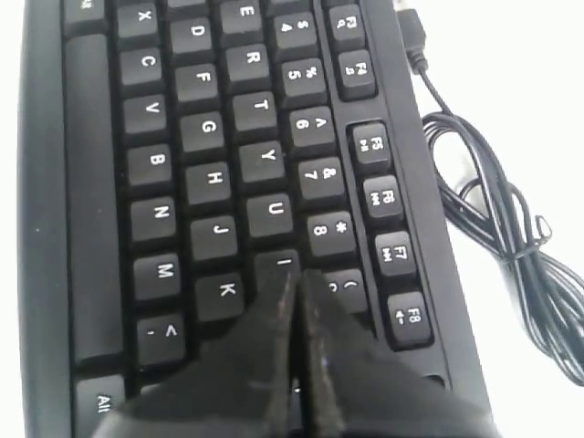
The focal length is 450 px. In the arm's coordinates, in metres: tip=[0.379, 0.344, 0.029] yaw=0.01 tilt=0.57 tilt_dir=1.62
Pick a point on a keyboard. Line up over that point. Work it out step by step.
Keyboard: at (213, 145)
Where the gripper would land: (296, 323)
Gap right in the picture ≈ -0.029 m
Gap up in the picture ≈ 0.057 m
Picture right, in the arm's axes = (cos(yaw), sin(yaw)) = (cos(0.01), sin(0.01)) = (1.000, 0.010)
Picture up, in the arm's axes = (-sin(yaw), cos(yaw)) = (-0.010, 1.000)
Move = gap right × picture right + gap up × picture up = -0.029 × (1.000, 0.010) + 0.057 × (-0.010, 1.000) = (-0.030, 0.057) m
Goal = tip + move = (0.379, 0.344) + (-0.030, 0.057) = (0.349, 0.401) m
Distance to move = √((-0.030)² + 0.057²) = 0.064 m
Lined up before the move (within 0.02 m)? 0.064 ≥ 0.02, so no
